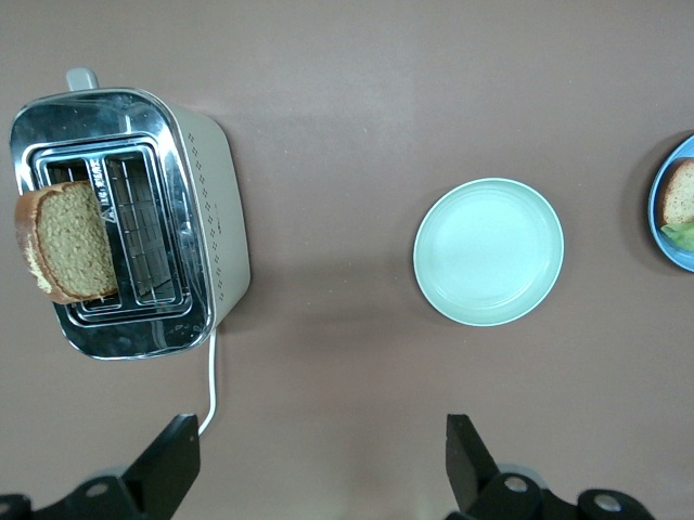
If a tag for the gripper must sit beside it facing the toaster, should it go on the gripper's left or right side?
Left.
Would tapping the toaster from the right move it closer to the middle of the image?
No.
